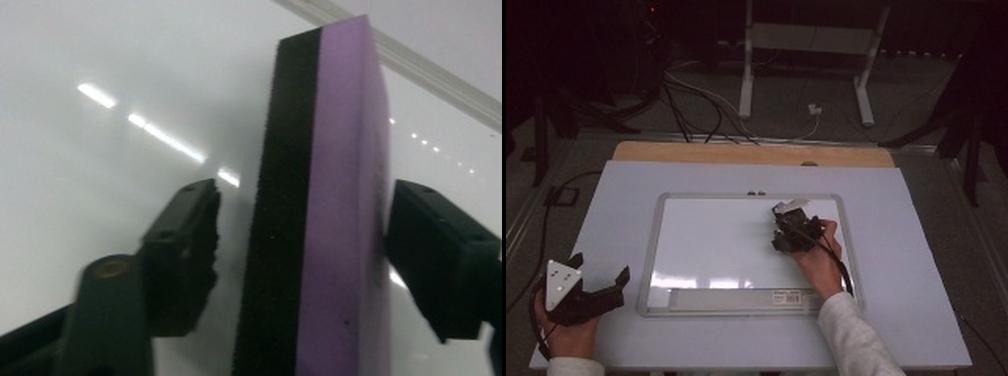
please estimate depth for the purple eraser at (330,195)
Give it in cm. 7.9 centimeters
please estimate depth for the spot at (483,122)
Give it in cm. 16.4 centimeters
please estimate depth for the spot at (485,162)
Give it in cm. 15.6 centimeters
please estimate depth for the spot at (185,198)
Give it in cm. 8.5 centimeters
